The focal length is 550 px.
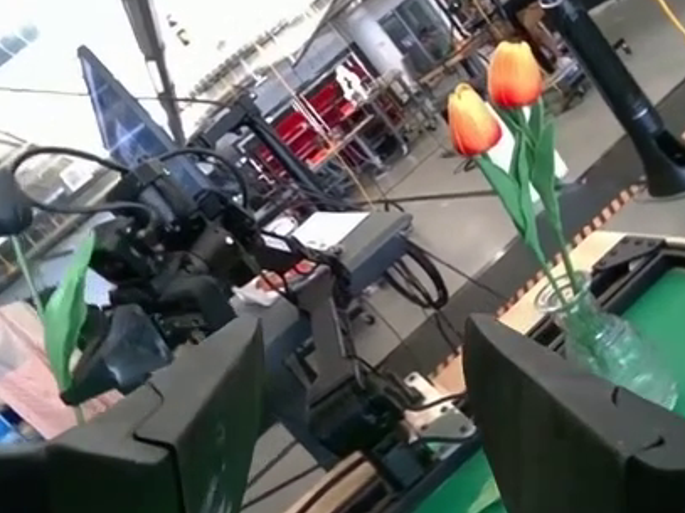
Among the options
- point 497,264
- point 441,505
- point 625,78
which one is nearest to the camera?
point 441,505

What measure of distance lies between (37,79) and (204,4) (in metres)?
1.577

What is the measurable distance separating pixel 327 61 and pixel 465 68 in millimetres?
1248

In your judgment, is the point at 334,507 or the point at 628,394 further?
the point at 334,507

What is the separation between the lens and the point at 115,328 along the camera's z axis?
0.391 meters

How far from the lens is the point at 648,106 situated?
2.339m

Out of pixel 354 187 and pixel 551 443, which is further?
pixel 354 187

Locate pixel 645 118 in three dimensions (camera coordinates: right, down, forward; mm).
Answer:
(1273, -584, 2339)

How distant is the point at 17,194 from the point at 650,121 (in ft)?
8.401

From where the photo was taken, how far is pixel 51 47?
327.7 cm

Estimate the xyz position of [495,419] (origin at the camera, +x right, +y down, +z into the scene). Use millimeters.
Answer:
(25, 26, 90)

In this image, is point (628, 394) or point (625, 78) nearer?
point (628, 394)

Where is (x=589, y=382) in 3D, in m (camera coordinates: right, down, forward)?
(0.034, 0.017, 0.077)

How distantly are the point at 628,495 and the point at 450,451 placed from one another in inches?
21.80

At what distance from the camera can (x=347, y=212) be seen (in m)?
1.274

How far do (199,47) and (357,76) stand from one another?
1.366 m

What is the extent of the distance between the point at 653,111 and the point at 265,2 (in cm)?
324.9

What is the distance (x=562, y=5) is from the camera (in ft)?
7.239

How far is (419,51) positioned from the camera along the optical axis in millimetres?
4811

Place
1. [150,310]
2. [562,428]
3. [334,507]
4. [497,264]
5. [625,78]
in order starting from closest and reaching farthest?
[562,428] < [150,310] < [334,507] < [625,78] < [497,264]

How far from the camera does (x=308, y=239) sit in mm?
1234

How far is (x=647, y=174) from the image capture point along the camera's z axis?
8.028ft

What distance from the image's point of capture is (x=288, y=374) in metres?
0.962
